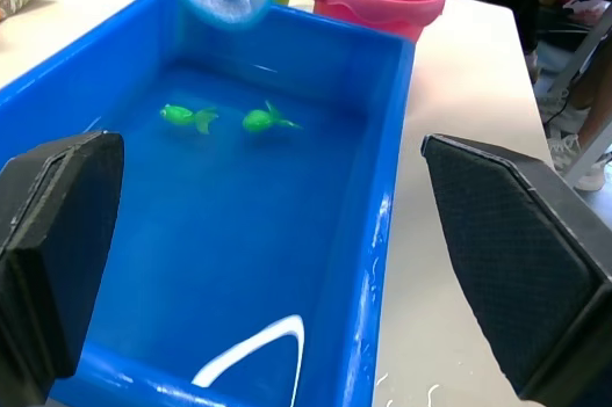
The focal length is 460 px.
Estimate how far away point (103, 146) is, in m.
0.082
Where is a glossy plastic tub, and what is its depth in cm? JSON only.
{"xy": [274, 302], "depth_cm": 21.8}
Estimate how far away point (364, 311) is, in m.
0.150
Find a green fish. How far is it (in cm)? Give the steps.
Pixel: (175, 114)
Endpoints: (162, 117), (211, 121)
Size in the image = √((211 - 162)² + (121 - 117)²) = 49 px
Real size ≈ 3.4 cm
Depth = focal length · real size / size in the image = 460 · 3.4 / 49 = 31.9 cm
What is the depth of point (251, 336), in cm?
20.3
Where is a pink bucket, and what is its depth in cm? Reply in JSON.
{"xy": [351, 0], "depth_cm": 35.0}
